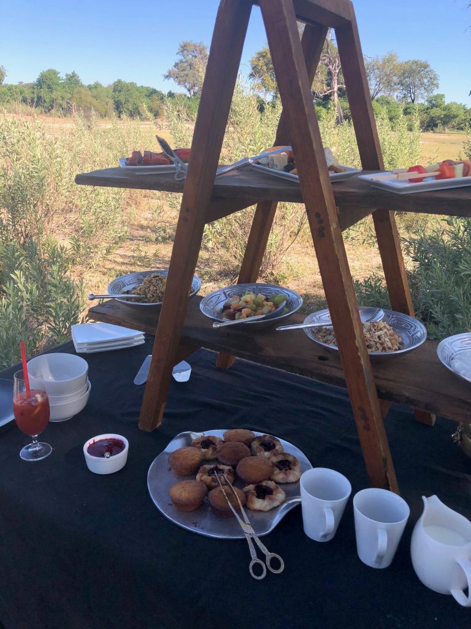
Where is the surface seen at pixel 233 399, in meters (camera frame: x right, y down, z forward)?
(-0.01, 0.28, 1.50)

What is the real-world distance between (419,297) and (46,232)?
3489 millimetres

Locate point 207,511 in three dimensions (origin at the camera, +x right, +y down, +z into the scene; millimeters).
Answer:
(-63, 445, 1019)

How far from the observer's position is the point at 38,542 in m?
1.03

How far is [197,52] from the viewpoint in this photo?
1427 centimetres

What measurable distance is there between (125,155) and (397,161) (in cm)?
389

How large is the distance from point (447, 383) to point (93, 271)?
4378mm

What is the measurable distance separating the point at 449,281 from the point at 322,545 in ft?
7.86

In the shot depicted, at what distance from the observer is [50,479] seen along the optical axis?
113 cm

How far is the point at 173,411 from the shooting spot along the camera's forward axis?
4.65 feet

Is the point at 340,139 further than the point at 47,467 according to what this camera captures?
Yes

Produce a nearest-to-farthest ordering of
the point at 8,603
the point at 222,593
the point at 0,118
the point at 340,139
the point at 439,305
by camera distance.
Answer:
1. the point at 222,593
2. the point at 8,603
3. the point at 439,305
4. the point at 0,118
5. the point at 340,139

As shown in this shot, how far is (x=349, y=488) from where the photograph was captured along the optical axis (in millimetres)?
917

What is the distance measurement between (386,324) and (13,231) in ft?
13.0

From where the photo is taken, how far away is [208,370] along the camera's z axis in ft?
5.55

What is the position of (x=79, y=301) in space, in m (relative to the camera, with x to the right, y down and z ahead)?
(-1.07, -0.09, 3.08)

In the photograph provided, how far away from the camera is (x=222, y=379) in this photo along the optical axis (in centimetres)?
163

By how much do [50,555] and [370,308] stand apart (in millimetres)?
1039

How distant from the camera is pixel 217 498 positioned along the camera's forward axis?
99 centimetres

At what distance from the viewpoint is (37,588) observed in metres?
1.02

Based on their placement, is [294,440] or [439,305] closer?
[294,440]

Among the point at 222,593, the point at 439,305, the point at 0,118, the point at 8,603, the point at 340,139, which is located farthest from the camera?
the point at 340,139

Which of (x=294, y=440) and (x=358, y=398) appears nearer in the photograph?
(x=358, y=398)
